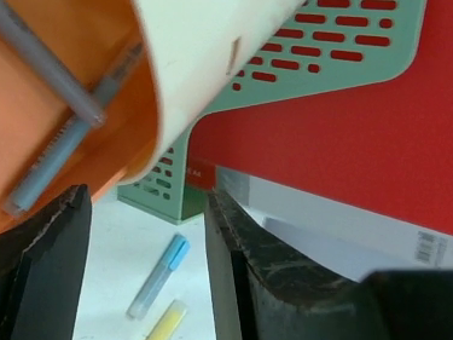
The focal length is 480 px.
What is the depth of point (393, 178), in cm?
37.1
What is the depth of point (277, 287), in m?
0.070
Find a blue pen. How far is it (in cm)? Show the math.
Pixel: (179, 246)
Edge pixels: (133, 319), (184, 238)
Span in the image = √((184 − 133)² + (319 − 238)²) = 96 px
Physical span ≈ 11.9 cm
Depth = focal length × physical span / span in the image = 480 × 11.9 / 96 = 59.5 cm
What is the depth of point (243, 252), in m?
0.092
